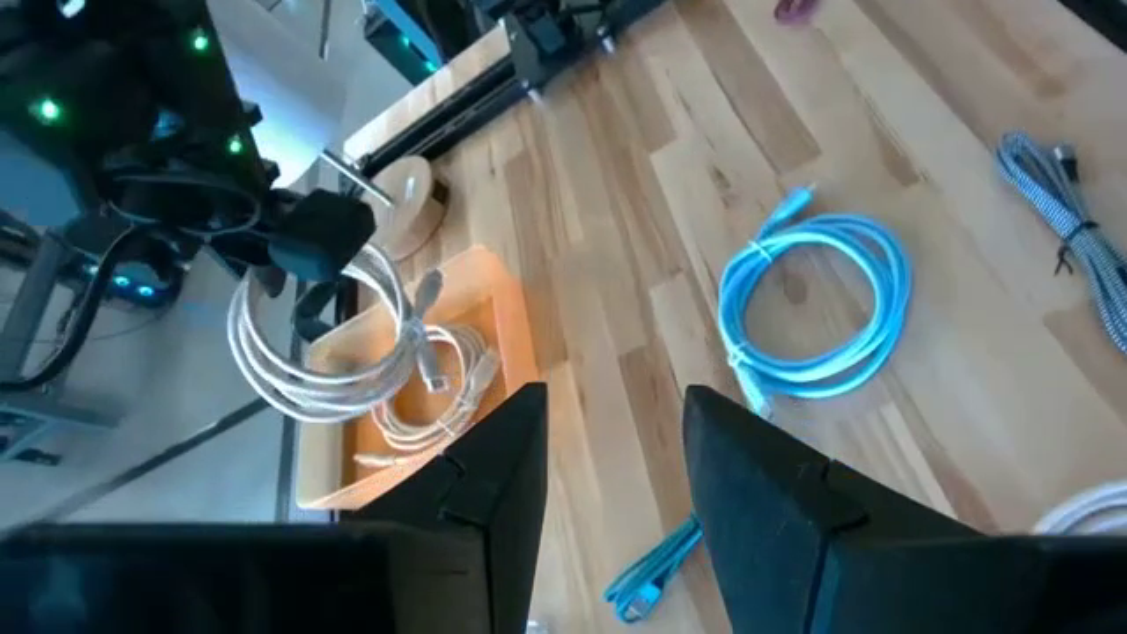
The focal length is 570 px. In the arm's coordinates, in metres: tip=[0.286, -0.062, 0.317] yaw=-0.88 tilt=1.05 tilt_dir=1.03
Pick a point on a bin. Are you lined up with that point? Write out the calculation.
Bin: pixel (502, 317)
Where the gripper would land if it went straight down: (855, 617)
Offset right in the picture: about -0.218 m
Offset up in the picture: about 0.249 m
Picture right, in the arm's axes = (cos(yaw), sin(yaw)) = (cos(-0.88), sin(-0.88)) = (0.637, -0.771)
Picture up, in the arm's axes = (-sin(yaw), cos(yaw)) = (0.771, 0.637)
Move = offset right * picture right + offset up * picture up = -0.218 * (0.637, -0.771) + 0.249 * (0.771, 0.637) = (0.053, 0.327) m
Goal = tip + move = (0.286, -0.062) + (0.053, 0.327) = (0.339, 0.265) m
Distance to move = sqrt(0.053^2 + 0.327^2) = 0.331 m
Lined up (within 0.02 m)? 0.331 >= 0.02, so no
